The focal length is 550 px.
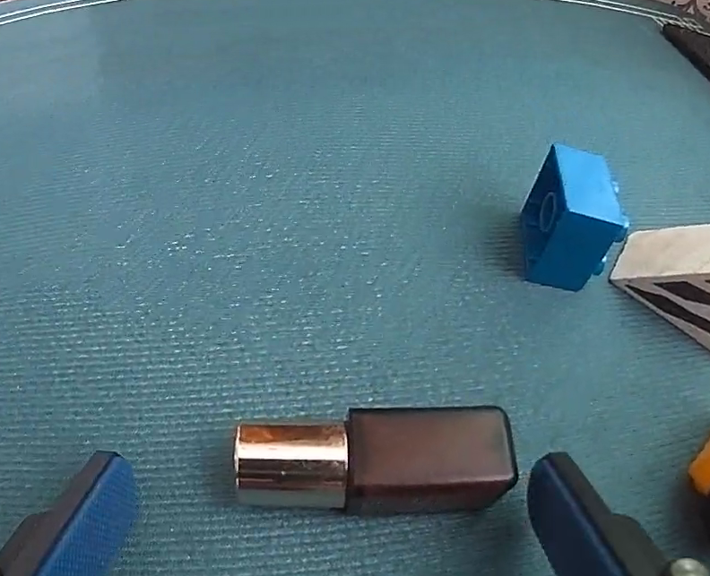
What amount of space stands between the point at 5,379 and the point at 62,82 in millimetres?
164

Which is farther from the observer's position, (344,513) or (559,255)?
(559,255)

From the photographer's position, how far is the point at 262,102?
21.8 centimetres

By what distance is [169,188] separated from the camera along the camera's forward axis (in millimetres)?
178

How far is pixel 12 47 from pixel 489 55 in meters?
0.269

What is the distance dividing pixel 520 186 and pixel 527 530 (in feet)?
0.413

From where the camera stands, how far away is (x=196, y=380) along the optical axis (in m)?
0.133

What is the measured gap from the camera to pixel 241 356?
13.9 centimetres

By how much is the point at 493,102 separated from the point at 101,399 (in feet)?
0.662

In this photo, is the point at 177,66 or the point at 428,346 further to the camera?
the point at 177,66

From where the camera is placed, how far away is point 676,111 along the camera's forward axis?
26.4cm

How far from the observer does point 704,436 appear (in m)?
0.134

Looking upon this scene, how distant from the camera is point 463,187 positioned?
0.629 feet

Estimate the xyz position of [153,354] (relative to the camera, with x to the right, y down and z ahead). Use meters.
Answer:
(-0.052, 0.017, 0.136)

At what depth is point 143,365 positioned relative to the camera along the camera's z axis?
0.134 m

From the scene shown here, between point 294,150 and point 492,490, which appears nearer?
point 492,490

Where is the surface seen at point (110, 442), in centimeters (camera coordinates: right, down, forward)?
(-5.8, 3.7, 11.9)

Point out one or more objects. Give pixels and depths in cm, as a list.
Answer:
- teal tabletop [161, 235]: 16.4 cm
